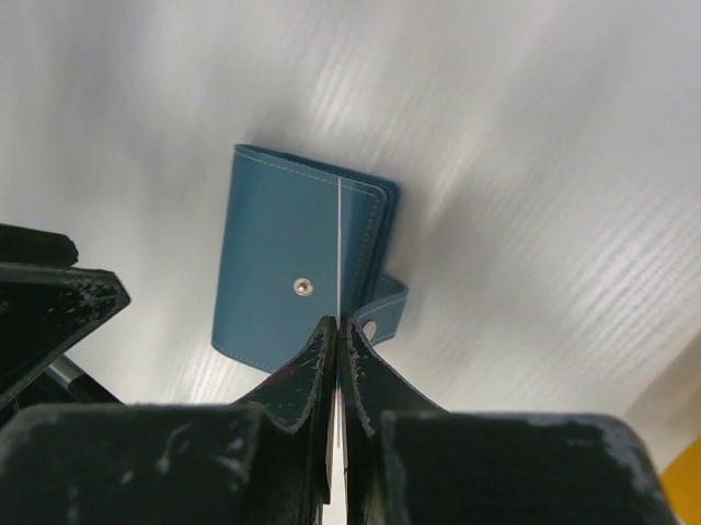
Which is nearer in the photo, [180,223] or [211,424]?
[211,424]

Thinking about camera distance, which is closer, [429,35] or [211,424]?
[211,424]

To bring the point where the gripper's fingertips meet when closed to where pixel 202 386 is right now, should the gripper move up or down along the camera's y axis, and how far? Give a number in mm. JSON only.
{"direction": "down", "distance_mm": 52}

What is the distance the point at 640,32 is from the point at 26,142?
0.316m

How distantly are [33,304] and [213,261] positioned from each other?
101mm

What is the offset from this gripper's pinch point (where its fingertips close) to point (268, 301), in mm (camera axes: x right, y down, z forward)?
(-34, -4, 52)

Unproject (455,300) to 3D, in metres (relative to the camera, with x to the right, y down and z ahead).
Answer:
(0.046, 0.015, 0.187)

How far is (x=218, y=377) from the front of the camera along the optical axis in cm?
25.0

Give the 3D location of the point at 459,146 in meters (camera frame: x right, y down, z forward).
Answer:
(0.043, -0.048, 0.170)

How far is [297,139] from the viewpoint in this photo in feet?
0.637

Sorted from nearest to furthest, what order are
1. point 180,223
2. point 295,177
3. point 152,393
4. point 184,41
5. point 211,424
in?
point 211,424
point 295,177
point 184,41
point 180,223
point 152,393

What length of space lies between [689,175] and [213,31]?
0.202 m

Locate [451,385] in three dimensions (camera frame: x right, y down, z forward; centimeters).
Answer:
(4.7, 5.5, 19.8)

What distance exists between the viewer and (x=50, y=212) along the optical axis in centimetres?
26.7

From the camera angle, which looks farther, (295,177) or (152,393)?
(152,393)

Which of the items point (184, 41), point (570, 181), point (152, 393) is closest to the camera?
point (570, 181)

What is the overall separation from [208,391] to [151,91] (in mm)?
170

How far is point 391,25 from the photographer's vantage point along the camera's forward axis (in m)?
0.168

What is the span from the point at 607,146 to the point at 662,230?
1.42 inches

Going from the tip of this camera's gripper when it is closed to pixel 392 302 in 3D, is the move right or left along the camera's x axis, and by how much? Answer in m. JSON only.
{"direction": "right", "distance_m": 0.022}

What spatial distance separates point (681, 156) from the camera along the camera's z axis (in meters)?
0.145

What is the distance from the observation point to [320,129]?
18.9 cm

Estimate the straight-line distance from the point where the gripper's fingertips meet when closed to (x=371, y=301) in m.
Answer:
0.043

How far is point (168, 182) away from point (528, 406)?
0.209 metres

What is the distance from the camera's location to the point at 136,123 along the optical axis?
0.225 metres

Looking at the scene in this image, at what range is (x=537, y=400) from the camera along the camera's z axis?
185 millimetres

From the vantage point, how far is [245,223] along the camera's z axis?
0.637ft
